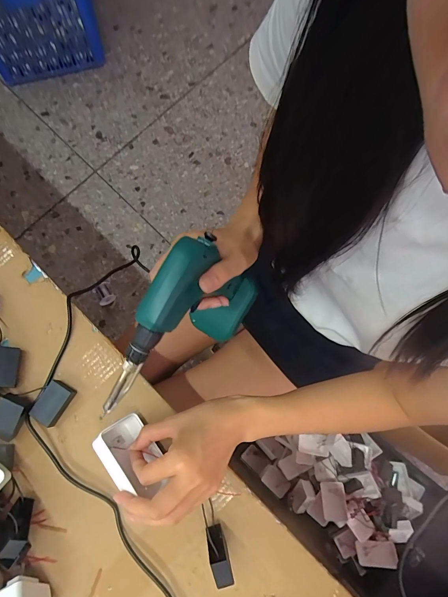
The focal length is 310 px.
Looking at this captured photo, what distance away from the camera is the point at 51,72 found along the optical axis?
3.851 ft

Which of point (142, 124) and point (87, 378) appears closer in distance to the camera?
point (87, 378)

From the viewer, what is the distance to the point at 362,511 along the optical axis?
76.0 cm

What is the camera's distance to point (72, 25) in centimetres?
108.3

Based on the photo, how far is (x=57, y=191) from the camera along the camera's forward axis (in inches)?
47.62

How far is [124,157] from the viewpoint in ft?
4.15

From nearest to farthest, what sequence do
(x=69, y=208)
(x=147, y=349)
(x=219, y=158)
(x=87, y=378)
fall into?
(x=147, y=349), (x=87, y=378), (x=69, y=208), (x=219, y=158)

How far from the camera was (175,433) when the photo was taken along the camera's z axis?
1.008ft

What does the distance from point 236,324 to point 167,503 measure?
218 millimetres

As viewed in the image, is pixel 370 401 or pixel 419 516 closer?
pixel 370 401

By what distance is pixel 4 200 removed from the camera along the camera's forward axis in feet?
3.95

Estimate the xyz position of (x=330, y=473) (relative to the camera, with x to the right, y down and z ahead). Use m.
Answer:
(0.277, 0.466, 0.803)

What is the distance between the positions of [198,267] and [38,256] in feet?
3.66

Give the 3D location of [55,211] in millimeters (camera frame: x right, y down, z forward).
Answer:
(-638, -317, 1167)

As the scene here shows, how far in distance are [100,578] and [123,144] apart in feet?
4.45

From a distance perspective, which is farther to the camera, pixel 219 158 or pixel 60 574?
pixel 219 158

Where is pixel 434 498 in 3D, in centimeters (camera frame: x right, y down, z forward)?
(54.1, 52.5, 80.9)

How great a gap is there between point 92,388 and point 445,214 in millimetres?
369

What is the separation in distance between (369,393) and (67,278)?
1088 millimetres

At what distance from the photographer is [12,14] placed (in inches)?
41.91

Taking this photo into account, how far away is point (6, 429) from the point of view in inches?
12.55

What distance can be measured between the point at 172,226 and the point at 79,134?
1.647ft

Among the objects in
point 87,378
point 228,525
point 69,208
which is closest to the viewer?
point 228,525
